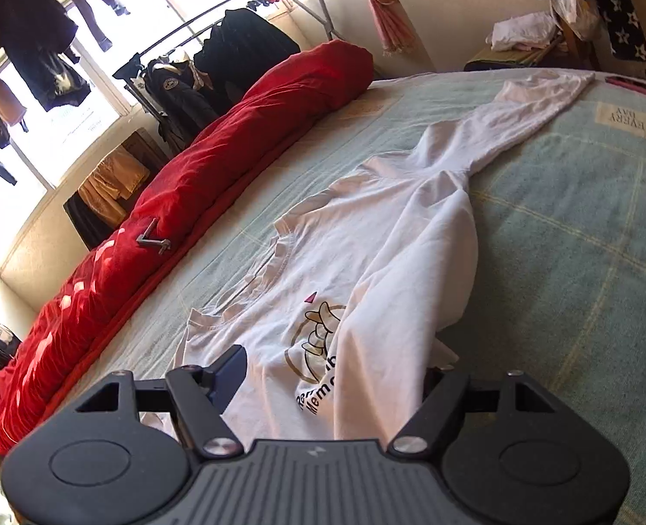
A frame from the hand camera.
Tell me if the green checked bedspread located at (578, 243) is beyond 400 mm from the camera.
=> no
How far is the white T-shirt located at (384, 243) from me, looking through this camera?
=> ~286 mm
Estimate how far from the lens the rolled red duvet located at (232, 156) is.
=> ~697 mm
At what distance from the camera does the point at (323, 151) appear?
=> ~623 mm
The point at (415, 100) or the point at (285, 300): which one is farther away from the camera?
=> the point at (415, 100)
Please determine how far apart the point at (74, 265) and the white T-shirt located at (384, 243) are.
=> ~2464 mm
